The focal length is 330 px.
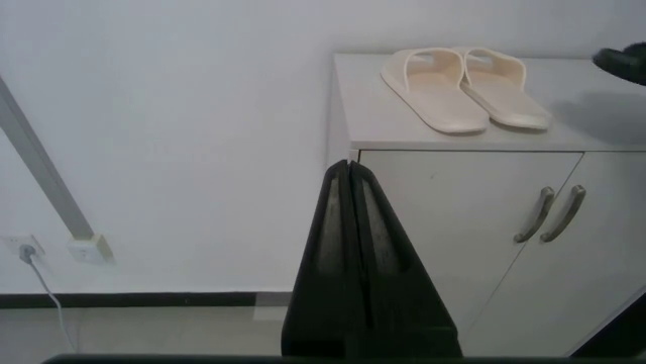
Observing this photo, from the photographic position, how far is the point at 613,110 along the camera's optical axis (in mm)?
413

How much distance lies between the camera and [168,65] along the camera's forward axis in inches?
21.01

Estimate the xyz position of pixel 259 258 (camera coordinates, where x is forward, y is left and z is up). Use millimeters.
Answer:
(830, 153, -183)

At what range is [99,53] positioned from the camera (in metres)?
0.516

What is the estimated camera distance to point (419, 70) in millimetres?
407

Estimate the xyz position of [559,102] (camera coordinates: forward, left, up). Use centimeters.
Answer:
(41.9, -30.3, 10.4)

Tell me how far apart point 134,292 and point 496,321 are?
2.823 ft

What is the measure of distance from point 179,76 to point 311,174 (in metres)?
0.295

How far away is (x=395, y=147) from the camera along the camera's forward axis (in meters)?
0.321

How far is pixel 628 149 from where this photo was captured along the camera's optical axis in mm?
350

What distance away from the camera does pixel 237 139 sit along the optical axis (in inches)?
24.45

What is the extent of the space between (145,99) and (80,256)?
444 millimetres

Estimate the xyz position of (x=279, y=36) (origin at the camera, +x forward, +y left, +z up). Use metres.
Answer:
(0.521, 0.066, 0.231)

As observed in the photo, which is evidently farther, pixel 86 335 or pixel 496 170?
pixel 86 335

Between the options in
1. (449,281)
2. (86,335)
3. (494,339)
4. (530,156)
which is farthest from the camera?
(86,335)

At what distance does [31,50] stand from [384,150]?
56.4cm

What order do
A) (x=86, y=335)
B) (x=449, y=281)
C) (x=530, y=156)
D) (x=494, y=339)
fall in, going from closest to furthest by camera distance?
1. (x=530, y=156)
2. (x=449, y=281)
3. (x=494, y=339)
4. (x=86, y=335)

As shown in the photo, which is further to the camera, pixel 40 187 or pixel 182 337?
pixel 182 337

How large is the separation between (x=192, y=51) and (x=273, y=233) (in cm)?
41.9

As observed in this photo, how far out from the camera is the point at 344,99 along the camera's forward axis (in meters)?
0.385

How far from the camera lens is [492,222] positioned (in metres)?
0.405

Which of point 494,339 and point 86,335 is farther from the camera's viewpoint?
point 86,335

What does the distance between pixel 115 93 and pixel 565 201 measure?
2.222 ft
